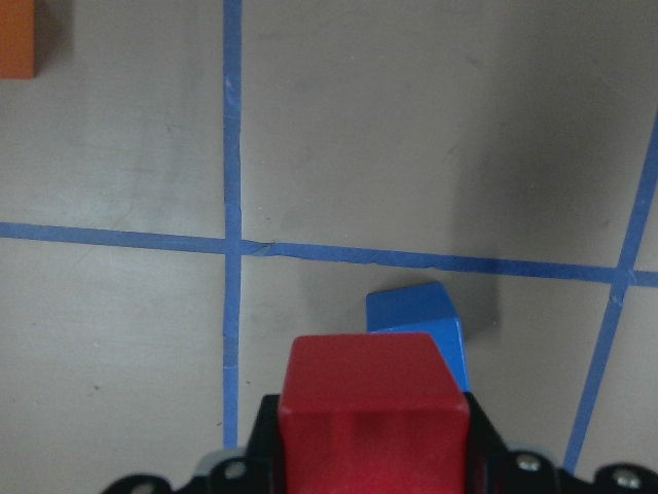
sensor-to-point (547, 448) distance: 330 millimeters
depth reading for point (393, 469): 131 millimeters
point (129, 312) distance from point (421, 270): 191 millimeters
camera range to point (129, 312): 311 millimeters
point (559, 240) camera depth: 284 millimeters
